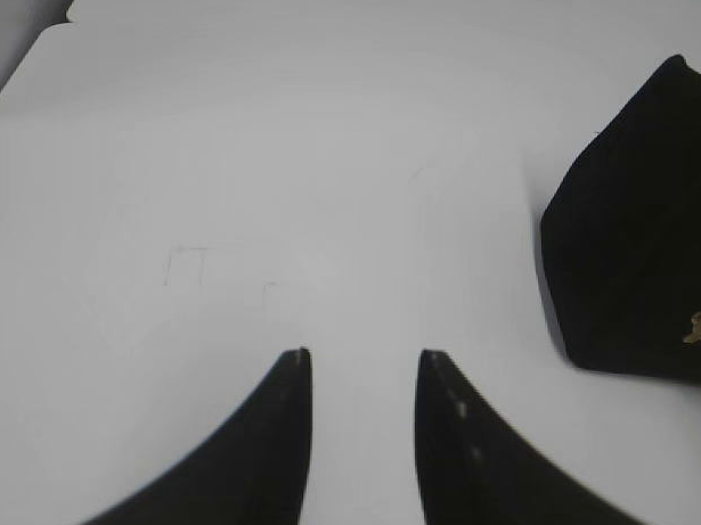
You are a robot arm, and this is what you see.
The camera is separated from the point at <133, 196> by 51 centimetres.
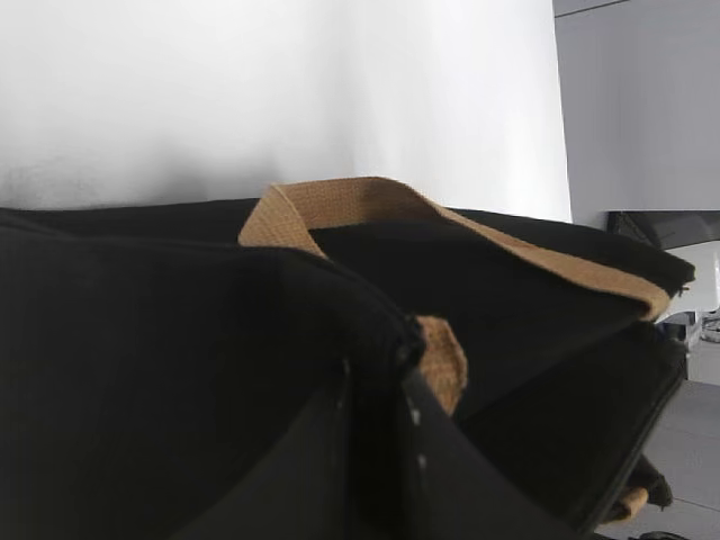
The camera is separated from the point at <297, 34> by 30 centimetres.
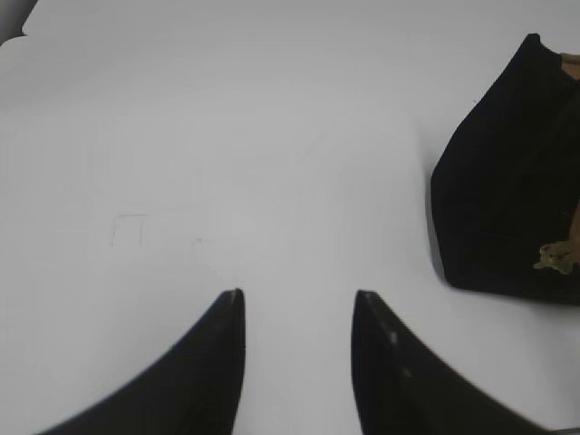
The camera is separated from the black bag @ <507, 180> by 35 centimetres.
